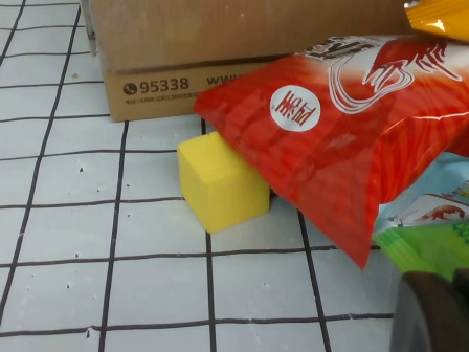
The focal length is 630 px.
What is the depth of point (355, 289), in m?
0.28
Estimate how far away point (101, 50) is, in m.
0.35
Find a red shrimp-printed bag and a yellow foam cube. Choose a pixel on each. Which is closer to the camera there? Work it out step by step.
Red shrimp-printed bag: pixel (341, 122), depth ≈ 24.6 cm
Yellow foam cube: pixel (225, 193), depth ≈ 29.3 cm
Depths: 24.6 < 29.3
Closer: red shrimp-printed bag
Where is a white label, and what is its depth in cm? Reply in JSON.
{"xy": [295, 106], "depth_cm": 27.2}
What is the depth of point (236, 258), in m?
0.29
